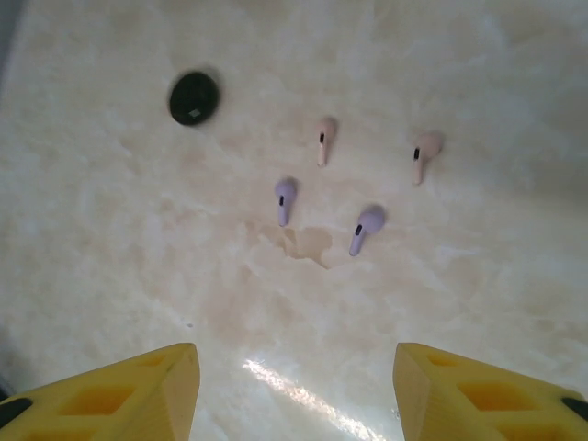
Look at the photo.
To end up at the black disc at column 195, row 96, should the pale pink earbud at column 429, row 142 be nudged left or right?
left
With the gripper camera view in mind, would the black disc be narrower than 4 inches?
Yes
